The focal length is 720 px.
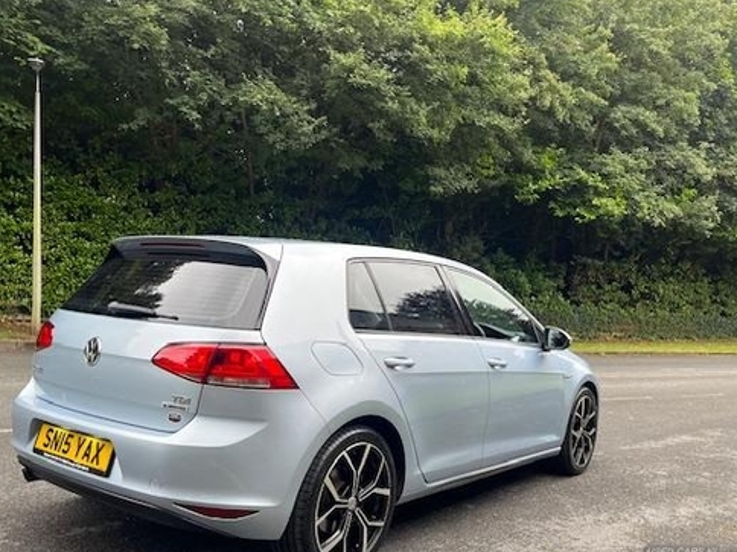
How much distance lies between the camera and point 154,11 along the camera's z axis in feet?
46.1

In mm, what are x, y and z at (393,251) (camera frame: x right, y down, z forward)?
(153, -147, 4349)

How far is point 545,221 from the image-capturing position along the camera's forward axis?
2655 centimetres

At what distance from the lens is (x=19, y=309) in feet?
54.1

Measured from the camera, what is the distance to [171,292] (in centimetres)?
360

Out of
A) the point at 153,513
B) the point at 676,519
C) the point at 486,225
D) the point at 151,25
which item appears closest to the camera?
the point at 153,513

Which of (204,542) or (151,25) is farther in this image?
(151,25)

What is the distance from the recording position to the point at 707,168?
80.8 feet

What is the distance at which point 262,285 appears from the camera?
3474 millimetres

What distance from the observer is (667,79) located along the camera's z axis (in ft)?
80.0

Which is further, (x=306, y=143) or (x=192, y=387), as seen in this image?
(x=306, y=143)

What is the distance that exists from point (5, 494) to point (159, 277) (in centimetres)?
199

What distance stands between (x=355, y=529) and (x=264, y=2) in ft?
45.7

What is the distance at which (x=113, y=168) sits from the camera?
59.0ft

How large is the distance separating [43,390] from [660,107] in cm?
2418

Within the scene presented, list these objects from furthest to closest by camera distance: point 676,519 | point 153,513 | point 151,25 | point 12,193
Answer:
point 12,193
point 151,25
point 676,519
point 153,513

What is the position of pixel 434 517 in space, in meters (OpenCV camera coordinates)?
(0.43, 1.57, 4.64)

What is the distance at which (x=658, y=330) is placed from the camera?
93.4 feet

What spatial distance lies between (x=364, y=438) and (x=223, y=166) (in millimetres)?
16372

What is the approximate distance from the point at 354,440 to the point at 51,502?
2.14 meters

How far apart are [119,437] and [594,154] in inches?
871

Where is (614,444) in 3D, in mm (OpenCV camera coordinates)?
(2511, 1726, 7275)

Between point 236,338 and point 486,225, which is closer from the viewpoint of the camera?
point 236,338
